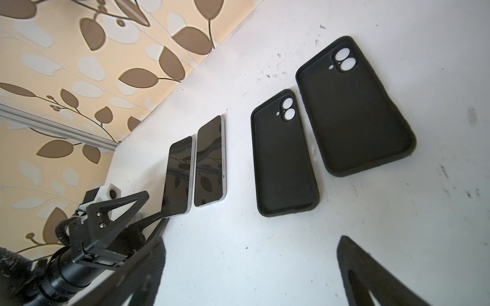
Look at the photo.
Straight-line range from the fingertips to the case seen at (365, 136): 14.3cm.
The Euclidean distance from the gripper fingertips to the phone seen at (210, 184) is 19.5cm.
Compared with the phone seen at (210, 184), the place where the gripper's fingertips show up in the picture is lower.
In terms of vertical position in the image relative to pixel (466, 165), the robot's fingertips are further down.
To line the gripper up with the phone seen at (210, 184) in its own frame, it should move 6.4cm to the left and 8.5cm down.
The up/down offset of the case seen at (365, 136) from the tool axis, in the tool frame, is 2.4cm up.
